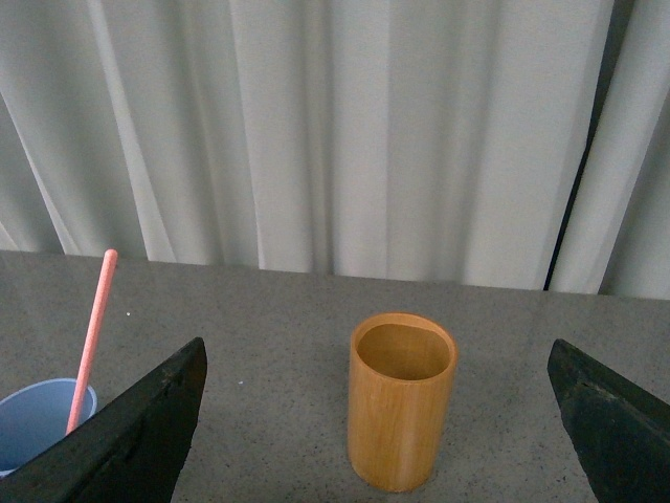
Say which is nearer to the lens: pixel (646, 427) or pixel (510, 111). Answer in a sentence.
Pixel (646, 427) and pixel (510, 111) differ in depth, and the closer of them is pixel (646, 427).
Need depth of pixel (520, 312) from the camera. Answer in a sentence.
Along the camera's viewing axis, pixel (520, 312) is 560 millimetres out.
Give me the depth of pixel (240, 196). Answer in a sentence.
By my estimate, pixel (240, 196) is 650 millimetres from the camera.
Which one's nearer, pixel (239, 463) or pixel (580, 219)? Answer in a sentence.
Between pixel (239, 463) and pixel (580, 219), the one that comes first in depth is pixel (239, 463).
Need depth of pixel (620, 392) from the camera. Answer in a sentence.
By my estimate, pixel (620, 392) is 78 millimetres from the camera.
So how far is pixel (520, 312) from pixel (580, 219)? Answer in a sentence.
The real-world distance between pixel (520, 312) and pixel (580, 219) is approximately 147 millimetres.
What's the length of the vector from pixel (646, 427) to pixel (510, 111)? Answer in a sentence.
Pixel (510, 111) lies at a distance from pixel (646, 427) of about 489 millimetres.
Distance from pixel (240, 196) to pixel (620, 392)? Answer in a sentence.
A string stretched from pixel (620, 392) to pixel (240, 196) would measure 619 millimetres.
